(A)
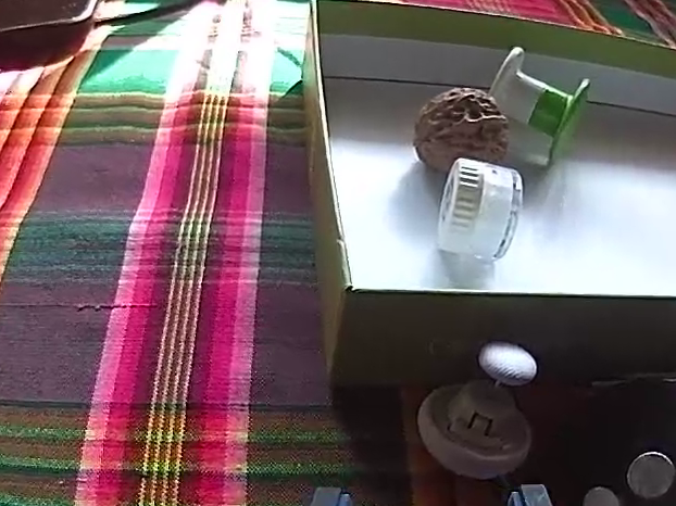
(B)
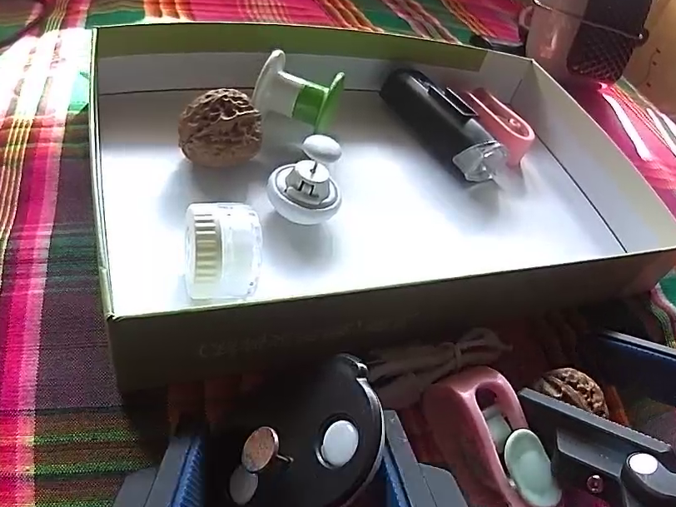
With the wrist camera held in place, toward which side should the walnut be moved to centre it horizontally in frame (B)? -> right
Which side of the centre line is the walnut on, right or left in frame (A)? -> right
